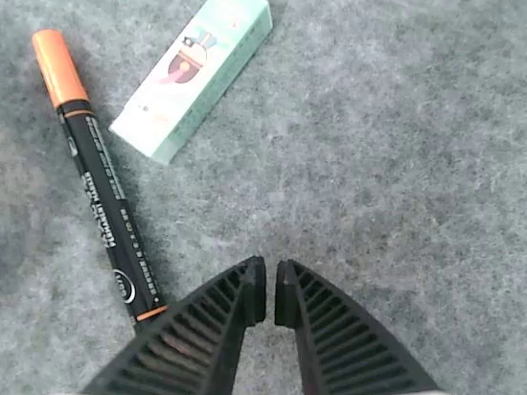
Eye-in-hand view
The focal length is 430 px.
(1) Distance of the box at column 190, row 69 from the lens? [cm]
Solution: 13.5 cm
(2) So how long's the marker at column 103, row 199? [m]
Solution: 0.100 m
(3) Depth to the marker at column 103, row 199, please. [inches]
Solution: 5.4 in
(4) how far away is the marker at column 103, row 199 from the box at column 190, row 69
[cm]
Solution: 4.9 cm
